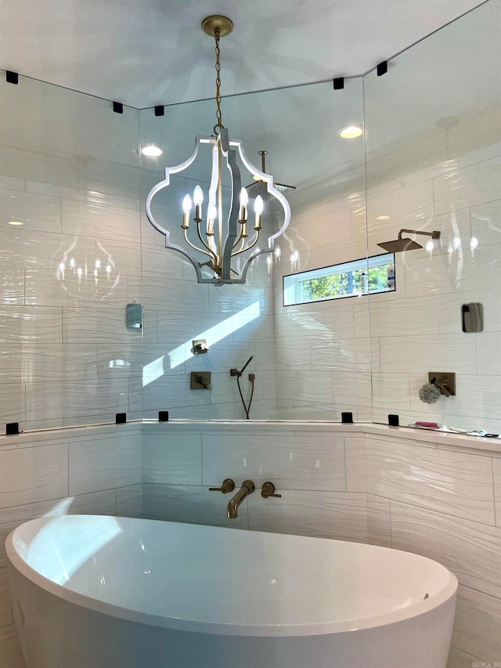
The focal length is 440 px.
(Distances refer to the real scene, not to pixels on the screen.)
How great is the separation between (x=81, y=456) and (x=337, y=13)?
2.25 metres

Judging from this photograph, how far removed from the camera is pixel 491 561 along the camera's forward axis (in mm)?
1678

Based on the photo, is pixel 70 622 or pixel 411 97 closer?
pixel 70 622

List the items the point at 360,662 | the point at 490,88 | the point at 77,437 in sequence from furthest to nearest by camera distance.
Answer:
the point at 77,437 → the point at 490,88 → the point at 360,662

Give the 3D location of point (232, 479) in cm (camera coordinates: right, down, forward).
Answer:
(-9, 73, 224)

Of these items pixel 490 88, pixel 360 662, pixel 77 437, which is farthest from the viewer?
pixel 77 437

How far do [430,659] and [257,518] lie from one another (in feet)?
3.45

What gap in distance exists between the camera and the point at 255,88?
221 cm

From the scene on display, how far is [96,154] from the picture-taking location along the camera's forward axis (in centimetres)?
241

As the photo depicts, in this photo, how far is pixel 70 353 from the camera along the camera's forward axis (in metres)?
2.27

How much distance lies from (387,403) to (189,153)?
64.4 inches

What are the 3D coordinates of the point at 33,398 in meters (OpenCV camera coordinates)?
(-1.06, 0.32, 2.17)

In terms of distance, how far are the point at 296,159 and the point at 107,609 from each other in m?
2.10

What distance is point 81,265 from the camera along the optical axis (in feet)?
7.66

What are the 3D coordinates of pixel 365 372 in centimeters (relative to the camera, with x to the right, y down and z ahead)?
(57, 19, 218)

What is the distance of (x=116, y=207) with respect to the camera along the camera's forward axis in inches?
96.8

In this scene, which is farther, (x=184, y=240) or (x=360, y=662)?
(x=184, y=240)

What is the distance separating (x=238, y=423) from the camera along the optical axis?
227 centimetres

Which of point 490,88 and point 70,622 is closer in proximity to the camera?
point 70,622

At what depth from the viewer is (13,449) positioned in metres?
2.05

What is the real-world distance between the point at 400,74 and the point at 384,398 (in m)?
1.52

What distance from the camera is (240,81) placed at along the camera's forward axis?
2148 millimetres

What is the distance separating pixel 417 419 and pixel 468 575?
24.7 inches
